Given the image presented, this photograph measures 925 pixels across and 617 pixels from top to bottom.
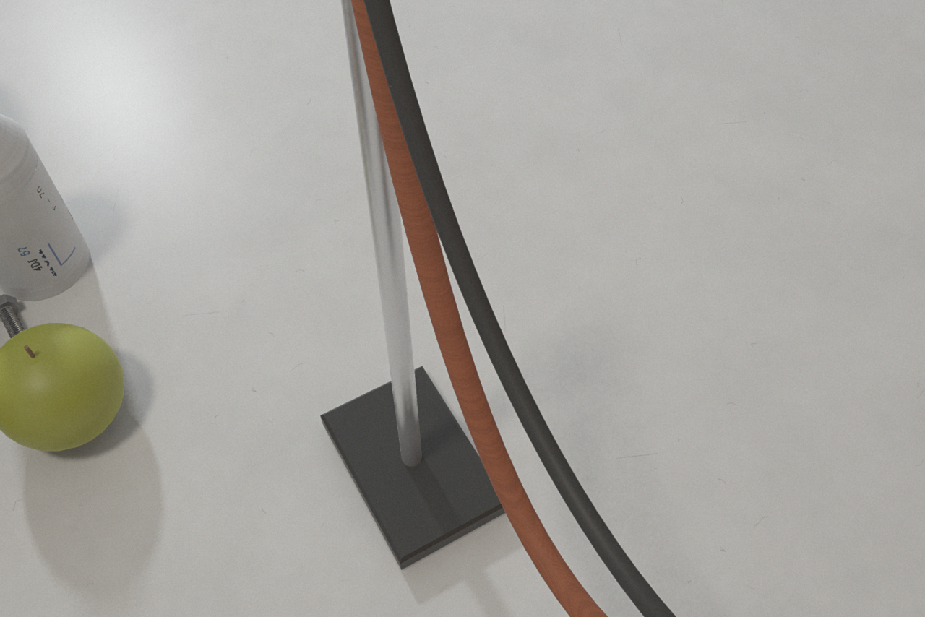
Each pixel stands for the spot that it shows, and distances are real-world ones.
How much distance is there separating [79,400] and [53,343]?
37 mm

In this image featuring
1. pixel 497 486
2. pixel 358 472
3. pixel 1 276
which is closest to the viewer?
pixel 497 486

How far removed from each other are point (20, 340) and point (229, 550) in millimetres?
171

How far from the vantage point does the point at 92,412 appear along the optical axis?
53.4 centimetres

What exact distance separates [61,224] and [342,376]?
210mm

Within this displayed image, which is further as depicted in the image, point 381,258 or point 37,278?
point 37,278

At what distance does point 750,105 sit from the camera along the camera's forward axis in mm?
734

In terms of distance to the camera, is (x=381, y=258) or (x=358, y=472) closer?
(x=381, y=258)

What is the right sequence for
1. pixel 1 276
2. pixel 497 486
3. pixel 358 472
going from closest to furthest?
pixel 497 486 → pixel 358 472 → pixel 1 276

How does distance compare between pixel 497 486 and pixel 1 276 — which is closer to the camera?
pixel 497 486

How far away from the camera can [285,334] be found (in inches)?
24.22

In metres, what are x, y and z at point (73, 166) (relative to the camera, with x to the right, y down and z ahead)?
(-0.294, -0.107, 0.699)

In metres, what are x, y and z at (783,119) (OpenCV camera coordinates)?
(0.252, -0.148, 0.726)

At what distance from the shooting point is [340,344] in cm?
61.1

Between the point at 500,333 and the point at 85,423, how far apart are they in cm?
33.1

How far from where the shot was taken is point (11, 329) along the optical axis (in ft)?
1.981

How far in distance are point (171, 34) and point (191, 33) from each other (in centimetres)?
1.7

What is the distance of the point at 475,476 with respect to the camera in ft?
1.781

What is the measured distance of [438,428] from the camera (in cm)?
56.0

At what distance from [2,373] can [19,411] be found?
0.025 meters

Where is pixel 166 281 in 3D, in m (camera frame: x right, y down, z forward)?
(-0.205, -0.019, 0.640)

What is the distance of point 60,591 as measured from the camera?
0.521m

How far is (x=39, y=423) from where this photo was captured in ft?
1.706
